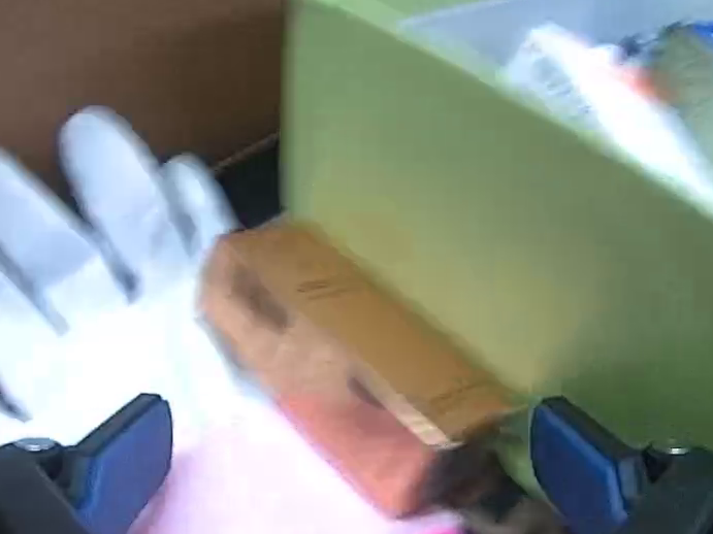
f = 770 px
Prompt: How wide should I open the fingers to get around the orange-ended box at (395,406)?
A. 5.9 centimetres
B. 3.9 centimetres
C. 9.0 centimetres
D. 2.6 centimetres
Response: B

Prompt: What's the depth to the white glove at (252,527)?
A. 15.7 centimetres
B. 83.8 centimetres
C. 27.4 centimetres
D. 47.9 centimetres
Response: A

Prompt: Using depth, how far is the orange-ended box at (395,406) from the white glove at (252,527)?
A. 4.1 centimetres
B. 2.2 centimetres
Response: A

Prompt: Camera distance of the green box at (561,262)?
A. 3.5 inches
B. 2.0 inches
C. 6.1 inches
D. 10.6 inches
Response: C

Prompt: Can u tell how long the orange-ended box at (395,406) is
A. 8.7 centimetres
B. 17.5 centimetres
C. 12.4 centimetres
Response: A

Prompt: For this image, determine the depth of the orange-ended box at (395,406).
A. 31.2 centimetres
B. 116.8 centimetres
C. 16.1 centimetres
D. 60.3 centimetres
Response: C

